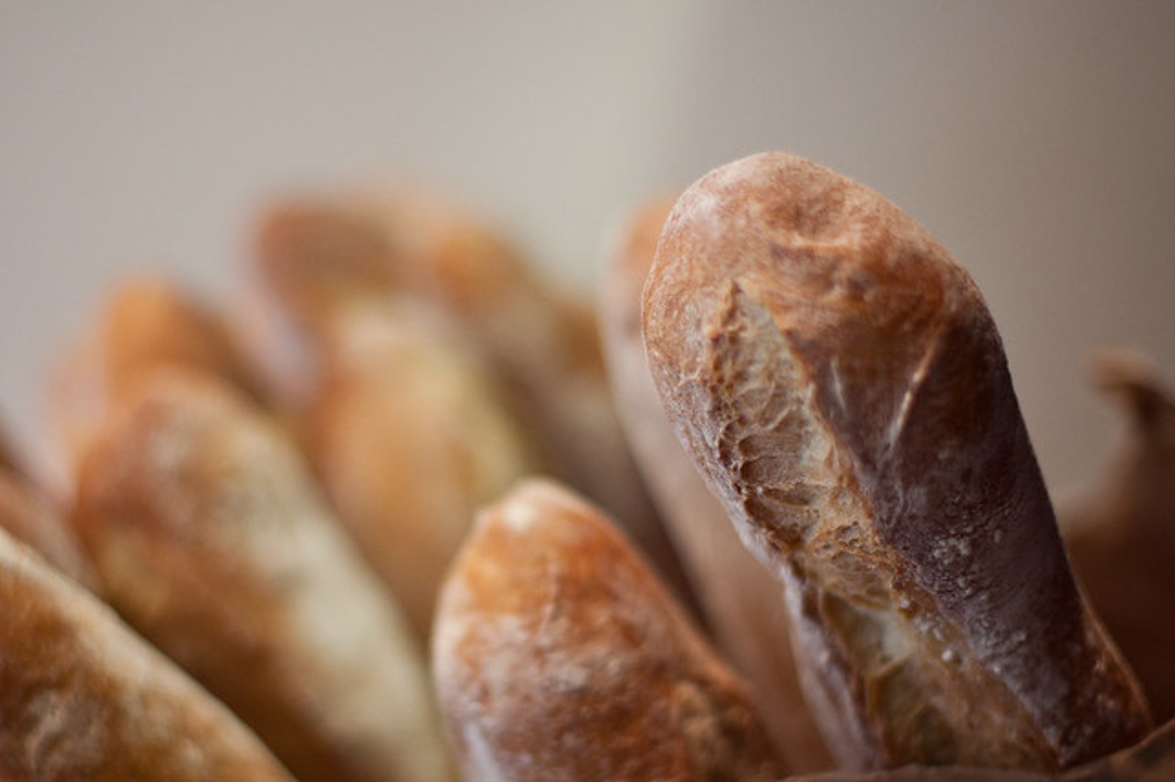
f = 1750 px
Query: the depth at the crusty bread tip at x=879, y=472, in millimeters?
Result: 337 mm
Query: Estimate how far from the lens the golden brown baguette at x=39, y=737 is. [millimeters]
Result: 413 mm
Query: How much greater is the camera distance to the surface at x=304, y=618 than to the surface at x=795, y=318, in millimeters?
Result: 174 mm
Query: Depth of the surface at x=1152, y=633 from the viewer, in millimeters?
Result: 486 mm
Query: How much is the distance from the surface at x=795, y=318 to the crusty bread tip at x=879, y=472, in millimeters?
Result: 34 mm
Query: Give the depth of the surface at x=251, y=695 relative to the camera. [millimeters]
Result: 497 mm
